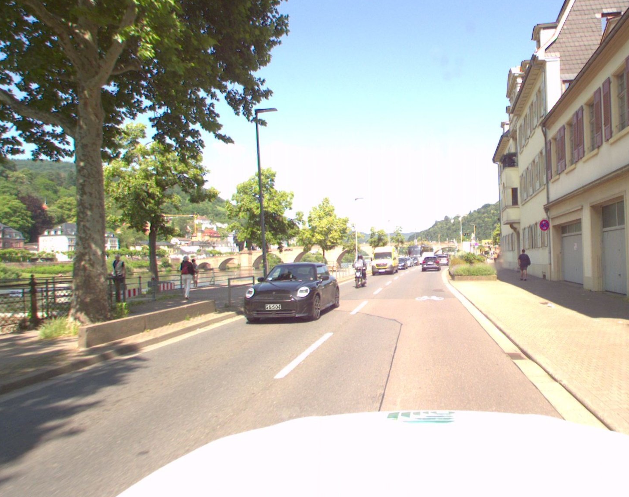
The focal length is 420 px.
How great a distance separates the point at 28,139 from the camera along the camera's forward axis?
14983mm

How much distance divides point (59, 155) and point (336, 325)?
1104 cm

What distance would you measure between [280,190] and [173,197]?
39.4 ft

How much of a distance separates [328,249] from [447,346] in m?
38.5

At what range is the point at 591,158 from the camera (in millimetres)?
13393

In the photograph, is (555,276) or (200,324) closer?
(200,324)

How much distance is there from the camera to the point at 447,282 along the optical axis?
22666mm

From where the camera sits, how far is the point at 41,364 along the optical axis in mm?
6789

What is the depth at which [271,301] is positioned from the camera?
10784 millimetres

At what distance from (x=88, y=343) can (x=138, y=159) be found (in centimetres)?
1528

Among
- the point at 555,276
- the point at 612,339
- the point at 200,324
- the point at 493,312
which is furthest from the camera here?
the point at 555,276

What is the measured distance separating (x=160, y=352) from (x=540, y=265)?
67.1 feet

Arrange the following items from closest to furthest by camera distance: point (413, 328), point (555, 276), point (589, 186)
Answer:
point (413, 328) → point (589, 186) → point (555, 276)

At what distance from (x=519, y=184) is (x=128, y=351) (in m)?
28.2

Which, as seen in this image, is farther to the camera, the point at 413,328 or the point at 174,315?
the point at 174,315

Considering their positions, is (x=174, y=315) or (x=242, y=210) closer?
(x=174, y=315)

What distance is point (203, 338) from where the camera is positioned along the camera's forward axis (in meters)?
8.78

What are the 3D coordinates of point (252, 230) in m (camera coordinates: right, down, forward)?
(-4.25, -1.32, 34.06)

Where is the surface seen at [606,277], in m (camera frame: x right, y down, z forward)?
(10.39, 1.02, 13.10)

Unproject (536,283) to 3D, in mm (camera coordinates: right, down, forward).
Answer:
(10513, 1643, 18162)

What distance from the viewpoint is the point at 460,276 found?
2300 centimetres

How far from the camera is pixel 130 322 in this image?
9291 millimetres

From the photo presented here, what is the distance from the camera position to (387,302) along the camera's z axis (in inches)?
535
